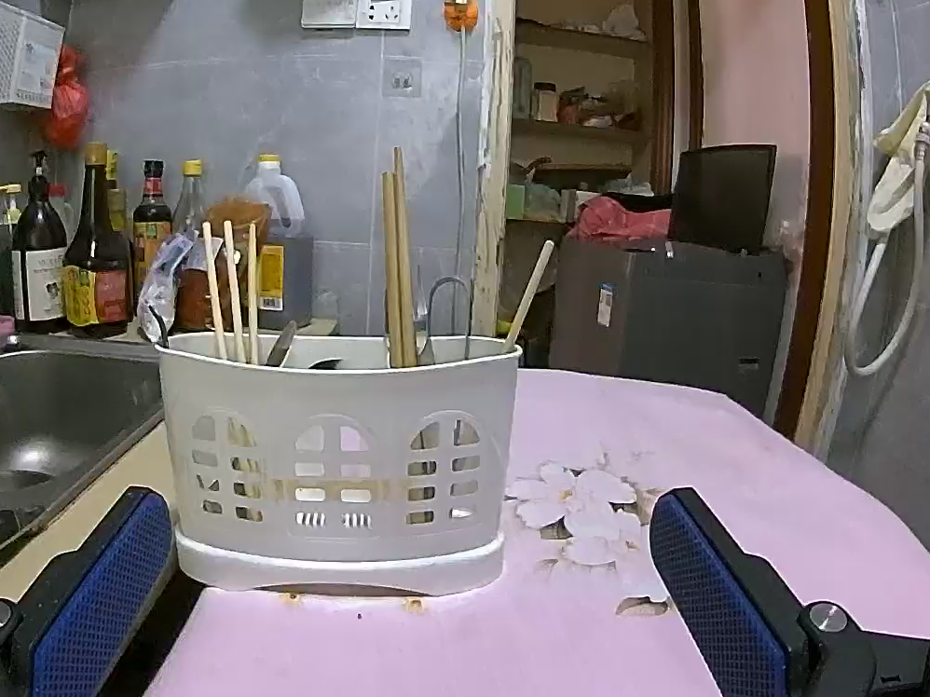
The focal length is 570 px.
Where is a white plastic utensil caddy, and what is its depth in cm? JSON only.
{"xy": [362, 472], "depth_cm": 26.7}
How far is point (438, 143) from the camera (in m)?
0.851
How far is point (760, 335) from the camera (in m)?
1.284
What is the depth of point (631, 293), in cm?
124.0
